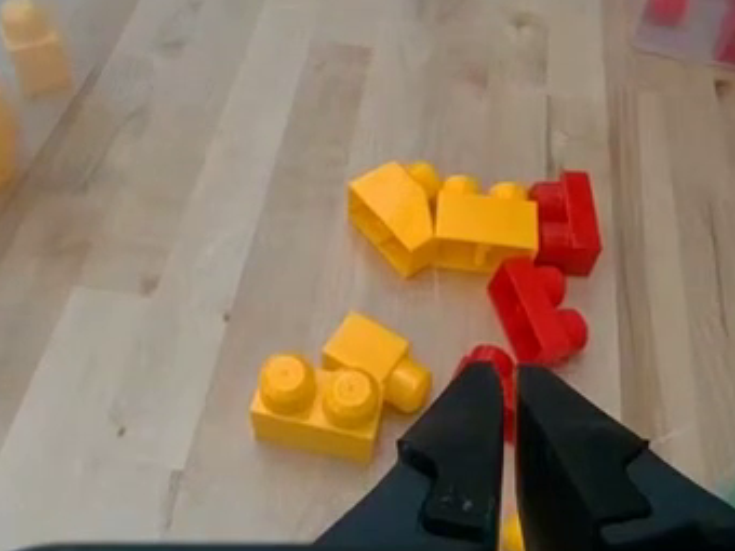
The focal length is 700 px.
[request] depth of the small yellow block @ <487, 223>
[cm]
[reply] 43.2
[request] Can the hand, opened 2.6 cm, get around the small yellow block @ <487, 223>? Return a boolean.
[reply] false
